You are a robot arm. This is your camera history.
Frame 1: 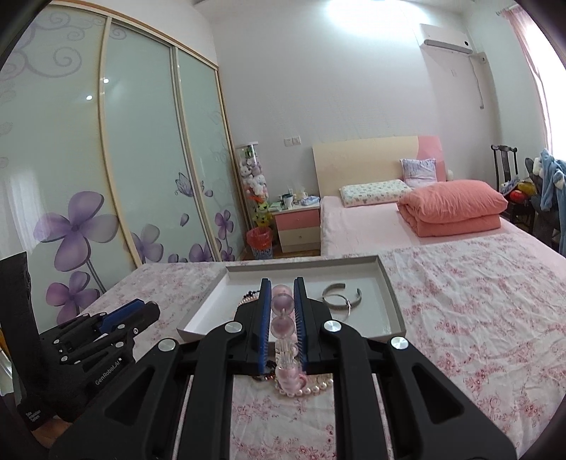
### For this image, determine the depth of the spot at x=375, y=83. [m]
About 1.80 m.

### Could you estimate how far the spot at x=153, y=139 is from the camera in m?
The spot at x=153, y=139 sits about 1.18 m away.

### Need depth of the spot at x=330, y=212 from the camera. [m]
Roughly 1.77 m from the viewpoint.

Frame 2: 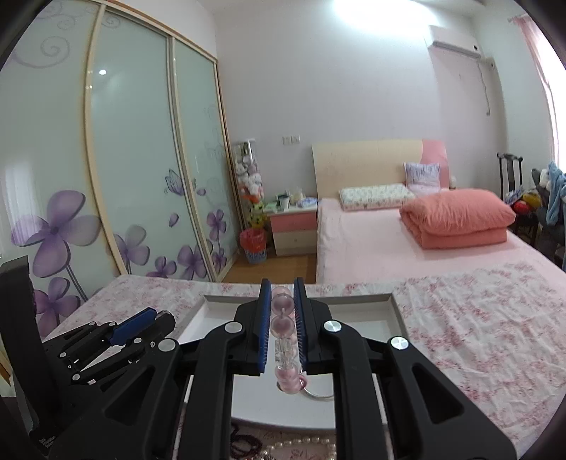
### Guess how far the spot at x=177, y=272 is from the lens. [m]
Roughly 1.35 m.

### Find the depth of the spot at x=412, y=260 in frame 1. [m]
Roughly 0.40 m.

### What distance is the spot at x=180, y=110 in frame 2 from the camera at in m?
I'd estimate 1.35 m.

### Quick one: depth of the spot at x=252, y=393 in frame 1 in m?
Estimated at 0.20 m.

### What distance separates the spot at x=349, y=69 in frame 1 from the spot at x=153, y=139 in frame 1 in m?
I get 2.03 m.

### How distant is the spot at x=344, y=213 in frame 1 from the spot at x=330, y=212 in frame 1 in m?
About 0.13 m apart.

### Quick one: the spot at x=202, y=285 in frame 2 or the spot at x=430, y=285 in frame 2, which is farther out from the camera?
The spot at x=202, y=285 in frame 2 is further away.

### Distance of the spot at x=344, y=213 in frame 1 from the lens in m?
It's roughly 1.68 m from the lens.

